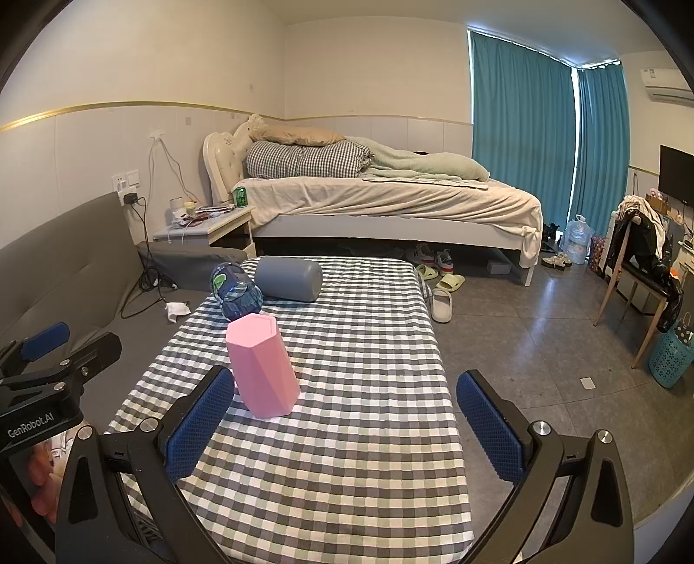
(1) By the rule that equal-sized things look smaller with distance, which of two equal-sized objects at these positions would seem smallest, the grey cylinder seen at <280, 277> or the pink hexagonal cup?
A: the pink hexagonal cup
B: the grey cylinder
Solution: B
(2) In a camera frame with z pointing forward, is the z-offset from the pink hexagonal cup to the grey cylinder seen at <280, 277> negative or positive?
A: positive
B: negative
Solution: A
